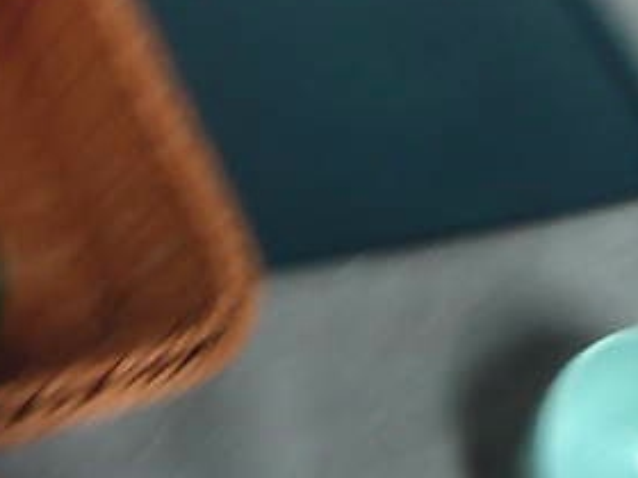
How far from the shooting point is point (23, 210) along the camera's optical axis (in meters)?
0.364

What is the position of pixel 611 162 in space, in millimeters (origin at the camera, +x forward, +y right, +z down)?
(477, 135, -35)

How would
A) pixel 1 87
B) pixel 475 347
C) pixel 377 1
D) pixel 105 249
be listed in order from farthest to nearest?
pixel 377 1 > pixel 475 347 > pixel 1 87 > pixel 105 249

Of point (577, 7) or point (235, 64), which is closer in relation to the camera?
point (235, 64)

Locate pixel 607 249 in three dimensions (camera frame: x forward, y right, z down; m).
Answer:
(0.456, 0.126, 0.004)

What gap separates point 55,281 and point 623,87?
11.61 inches

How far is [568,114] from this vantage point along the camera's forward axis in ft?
1.587

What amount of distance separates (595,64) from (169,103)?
9.92 inches

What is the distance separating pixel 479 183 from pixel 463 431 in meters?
0.111

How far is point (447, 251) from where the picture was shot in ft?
1.401

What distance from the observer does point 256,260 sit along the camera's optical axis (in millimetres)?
390

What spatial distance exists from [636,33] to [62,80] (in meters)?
0.311

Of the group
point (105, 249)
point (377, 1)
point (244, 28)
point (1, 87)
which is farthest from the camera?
point (377, 1)

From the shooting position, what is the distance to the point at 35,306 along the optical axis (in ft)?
1.148

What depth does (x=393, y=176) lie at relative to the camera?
0.432 meters

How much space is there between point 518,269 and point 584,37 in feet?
0.481

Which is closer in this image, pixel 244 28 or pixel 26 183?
pixel 26 183

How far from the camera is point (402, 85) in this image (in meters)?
0.458

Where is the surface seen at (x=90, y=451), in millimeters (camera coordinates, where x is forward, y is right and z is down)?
(343, -74, 69)

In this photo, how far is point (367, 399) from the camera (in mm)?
384

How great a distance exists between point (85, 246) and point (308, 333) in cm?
8.8

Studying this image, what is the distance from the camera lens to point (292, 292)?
0.395 meters

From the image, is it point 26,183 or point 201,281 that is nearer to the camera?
point 201,281
